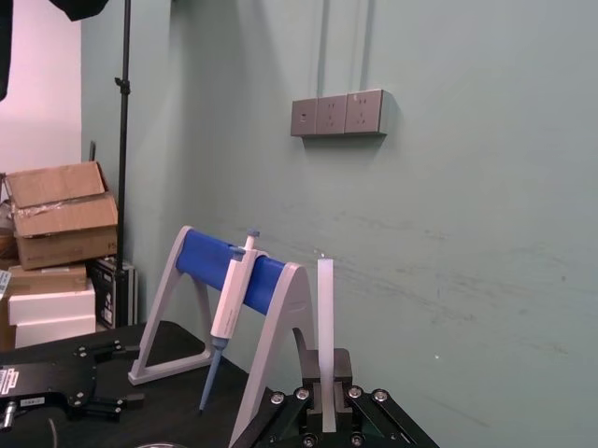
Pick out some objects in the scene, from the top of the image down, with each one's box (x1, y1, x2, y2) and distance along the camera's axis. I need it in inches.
grey wall socket: [291, 89, 392, 137], 30.1 in
brown cardboard box: [5, 162, 118, 270], 64.4 in
white and blue rack: [128, 227, 315, 445], 17.6 in
white pipette: [199, 230, 263, 414], 18.9 in
black box: [87, 257, 138, 329], 65.6 in
brown cardboard box: [7, 264, 87, 295], 63.6 in
white box: [8, 280, 95, 325], 59.6 in
brown cardboard box: [0, 295, 16, 352], 61.2 in
white box: [15, 315, 95, 348], 60.6 in

